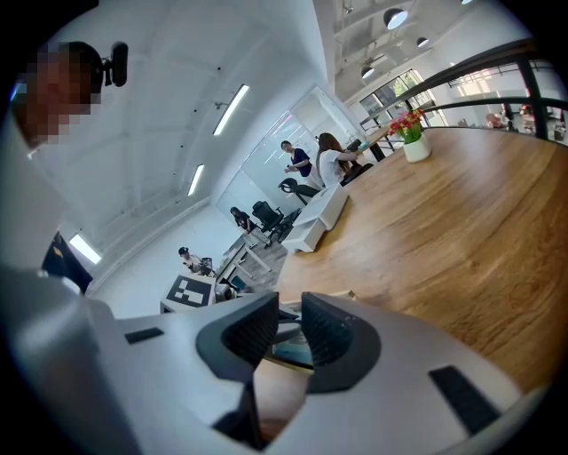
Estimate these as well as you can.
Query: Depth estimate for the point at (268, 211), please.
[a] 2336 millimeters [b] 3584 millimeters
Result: b
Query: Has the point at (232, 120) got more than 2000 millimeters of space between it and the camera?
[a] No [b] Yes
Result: b
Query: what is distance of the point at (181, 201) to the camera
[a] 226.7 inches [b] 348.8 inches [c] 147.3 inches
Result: c
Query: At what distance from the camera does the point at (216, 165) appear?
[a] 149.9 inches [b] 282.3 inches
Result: a
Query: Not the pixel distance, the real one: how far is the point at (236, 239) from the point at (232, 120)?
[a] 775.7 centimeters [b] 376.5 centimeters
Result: b
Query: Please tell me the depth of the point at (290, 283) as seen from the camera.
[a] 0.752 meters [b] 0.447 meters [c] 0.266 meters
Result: b
